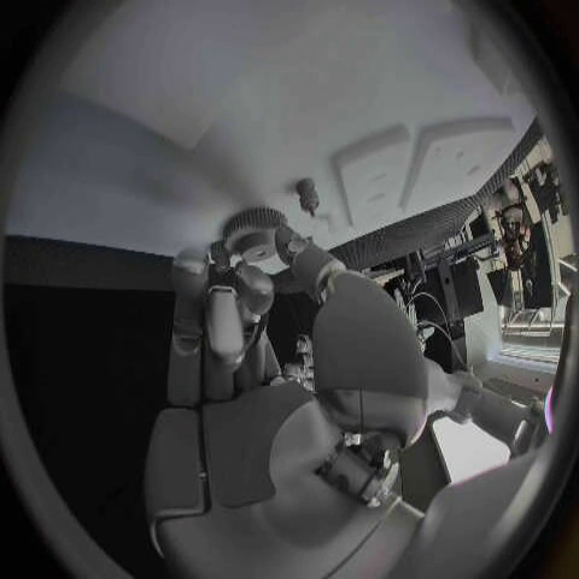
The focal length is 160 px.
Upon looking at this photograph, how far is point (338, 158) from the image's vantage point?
85mm

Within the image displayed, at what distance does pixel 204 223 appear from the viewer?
115 millimetres

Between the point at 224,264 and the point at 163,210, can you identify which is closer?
the point at 163,210

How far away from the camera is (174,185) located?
7.2 centimetres

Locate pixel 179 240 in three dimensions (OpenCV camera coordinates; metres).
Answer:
(-0.093, -0.034, 0.121)

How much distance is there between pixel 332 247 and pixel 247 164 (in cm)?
19.9

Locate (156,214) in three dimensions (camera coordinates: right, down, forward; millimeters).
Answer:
(-87, -41, 84)

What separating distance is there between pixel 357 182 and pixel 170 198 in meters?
0.126

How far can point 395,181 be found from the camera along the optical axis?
0.105 metres

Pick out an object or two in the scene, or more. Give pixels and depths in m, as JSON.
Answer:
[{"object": "small round toothed gear", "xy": [256, 227], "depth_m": 0.120}, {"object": "short upright peg", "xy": [309, 194], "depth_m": 0.100}]

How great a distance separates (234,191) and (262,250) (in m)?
0.051

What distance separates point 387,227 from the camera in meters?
0.223

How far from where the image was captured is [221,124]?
5.3 cm

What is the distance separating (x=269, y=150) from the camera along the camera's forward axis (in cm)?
7.4

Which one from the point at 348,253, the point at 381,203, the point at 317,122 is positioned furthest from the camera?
the point at 348,253

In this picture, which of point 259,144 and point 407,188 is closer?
point 259,144

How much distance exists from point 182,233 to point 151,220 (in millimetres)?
30

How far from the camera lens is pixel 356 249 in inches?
11.97
